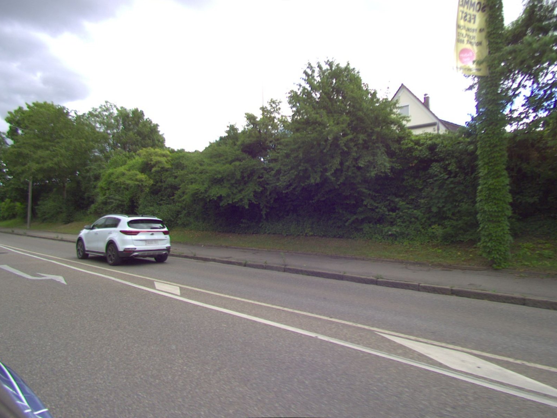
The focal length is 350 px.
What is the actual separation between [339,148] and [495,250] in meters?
5.59

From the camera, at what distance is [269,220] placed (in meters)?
17.0

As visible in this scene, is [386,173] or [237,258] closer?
[237,258]

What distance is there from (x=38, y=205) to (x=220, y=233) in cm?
3972

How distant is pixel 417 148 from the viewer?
12.5 metres

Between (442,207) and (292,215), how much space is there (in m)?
7.40

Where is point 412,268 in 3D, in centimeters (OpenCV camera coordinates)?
(360, 156, 927)

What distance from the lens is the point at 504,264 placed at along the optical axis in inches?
344

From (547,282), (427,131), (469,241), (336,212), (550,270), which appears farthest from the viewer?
(336,212)

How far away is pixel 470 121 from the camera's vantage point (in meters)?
10.6

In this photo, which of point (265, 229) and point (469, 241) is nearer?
point (469, 241)

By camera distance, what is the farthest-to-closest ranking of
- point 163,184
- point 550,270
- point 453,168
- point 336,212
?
point 163,184
point 336,212
point 453,168
point 550,270

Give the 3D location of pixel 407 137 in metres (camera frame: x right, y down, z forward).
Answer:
(4.91, -2.64, 13.09)

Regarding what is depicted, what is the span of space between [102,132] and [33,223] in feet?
48.2

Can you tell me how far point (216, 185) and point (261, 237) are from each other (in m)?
3.17

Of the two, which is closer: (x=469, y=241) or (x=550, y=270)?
(x=550, y=270)

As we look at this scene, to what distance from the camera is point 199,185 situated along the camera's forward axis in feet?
54.4

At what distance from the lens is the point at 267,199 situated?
17268 millimetres

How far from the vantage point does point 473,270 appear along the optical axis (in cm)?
890

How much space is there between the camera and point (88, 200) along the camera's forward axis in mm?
36404

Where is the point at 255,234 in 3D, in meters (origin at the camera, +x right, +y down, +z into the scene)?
(-1.10, 1.20, 17.05)

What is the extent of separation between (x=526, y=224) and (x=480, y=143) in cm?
284

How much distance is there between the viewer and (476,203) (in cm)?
1143
